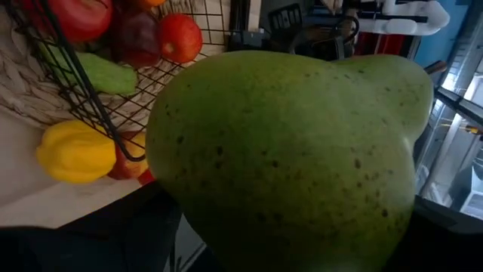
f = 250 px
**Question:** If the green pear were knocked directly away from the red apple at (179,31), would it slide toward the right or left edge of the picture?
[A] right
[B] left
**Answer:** [A]

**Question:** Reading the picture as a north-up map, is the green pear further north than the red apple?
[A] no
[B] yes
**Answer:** [A]

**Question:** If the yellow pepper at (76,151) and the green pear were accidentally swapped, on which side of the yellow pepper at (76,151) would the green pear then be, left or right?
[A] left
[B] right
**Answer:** [A]

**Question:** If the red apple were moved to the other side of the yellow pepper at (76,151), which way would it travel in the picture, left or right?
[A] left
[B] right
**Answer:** [A]

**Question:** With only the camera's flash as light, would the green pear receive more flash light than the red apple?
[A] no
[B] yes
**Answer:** [B]

